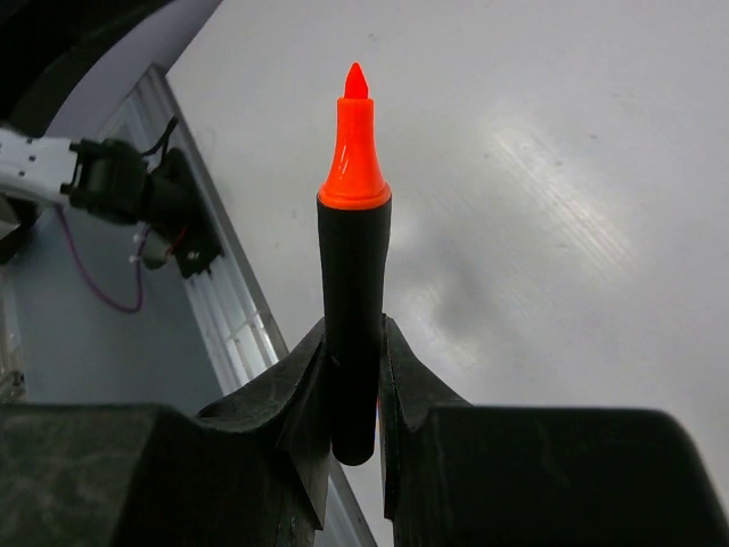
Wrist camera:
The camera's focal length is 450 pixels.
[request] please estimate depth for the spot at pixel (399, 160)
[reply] 17.8in
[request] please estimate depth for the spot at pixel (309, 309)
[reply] 18.8in
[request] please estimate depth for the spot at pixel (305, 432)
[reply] 3.0in
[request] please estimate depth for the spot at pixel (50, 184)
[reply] 18.1in
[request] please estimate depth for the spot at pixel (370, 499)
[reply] 15.9in
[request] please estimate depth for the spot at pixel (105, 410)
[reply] 1.4in
